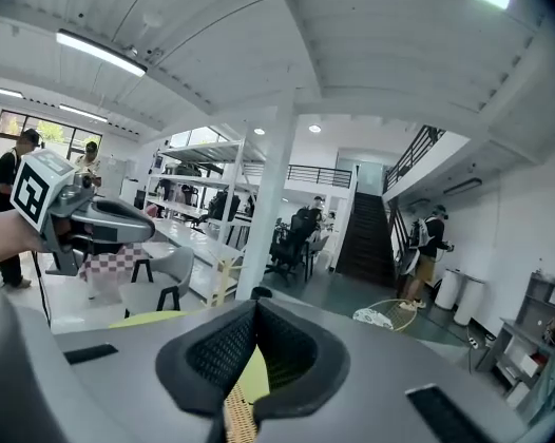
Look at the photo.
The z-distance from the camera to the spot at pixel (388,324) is 1.24 metres.
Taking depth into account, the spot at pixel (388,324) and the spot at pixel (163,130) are 5.54 metres apart.
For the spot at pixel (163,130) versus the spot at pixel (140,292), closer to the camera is the spot at pixel (140,292).
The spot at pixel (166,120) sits 2.87 metres from the camera.
